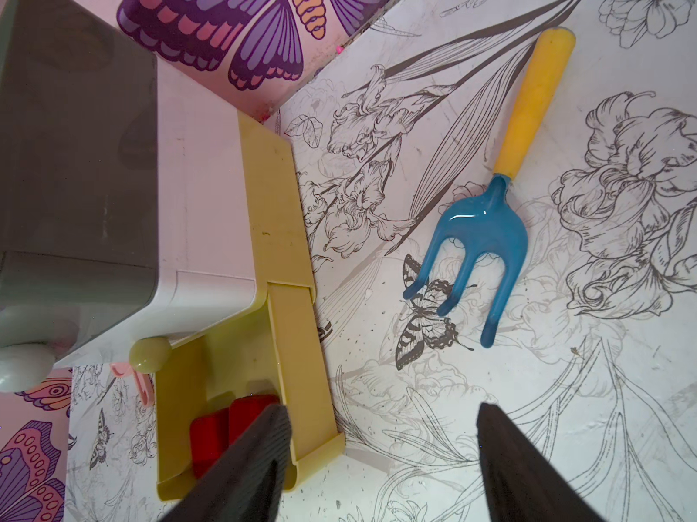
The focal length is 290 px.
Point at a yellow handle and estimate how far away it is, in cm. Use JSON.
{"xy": [556, 42], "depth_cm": 20.5}
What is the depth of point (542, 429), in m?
0.20
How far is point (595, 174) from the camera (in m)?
0.20
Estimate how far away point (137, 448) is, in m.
0.43
